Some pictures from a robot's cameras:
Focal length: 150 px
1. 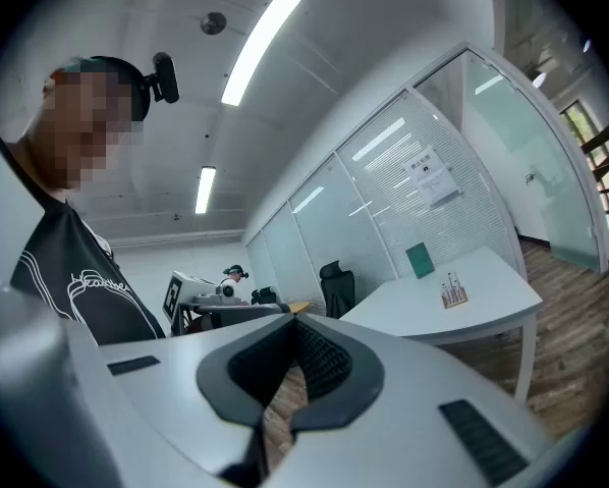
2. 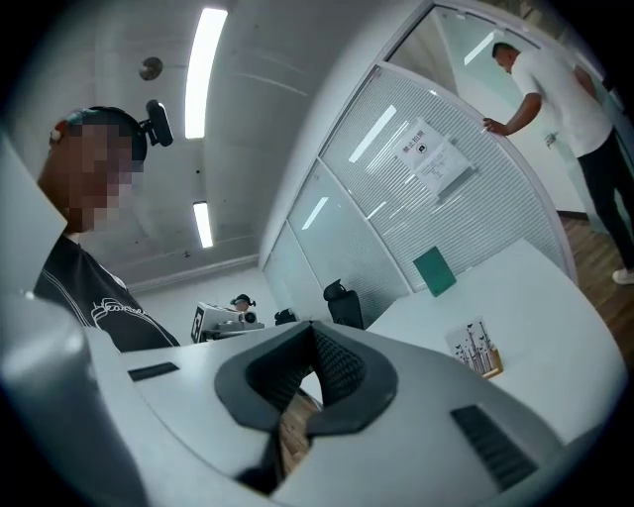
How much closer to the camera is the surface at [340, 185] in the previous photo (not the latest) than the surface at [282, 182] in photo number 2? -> 0.43m
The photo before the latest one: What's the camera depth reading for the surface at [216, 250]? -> 3.84m
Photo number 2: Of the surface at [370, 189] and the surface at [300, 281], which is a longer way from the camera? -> The surface at [300, 281]
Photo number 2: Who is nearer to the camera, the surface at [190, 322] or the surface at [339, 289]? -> The surface at [339, 289]
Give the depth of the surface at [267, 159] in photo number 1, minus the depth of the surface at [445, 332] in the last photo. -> 2.54m
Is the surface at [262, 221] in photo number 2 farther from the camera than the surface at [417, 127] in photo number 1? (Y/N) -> Y
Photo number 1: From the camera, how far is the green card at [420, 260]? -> 1.09m
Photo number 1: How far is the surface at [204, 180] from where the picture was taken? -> 2.07m
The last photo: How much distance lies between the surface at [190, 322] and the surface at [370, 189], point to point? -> 4.58m
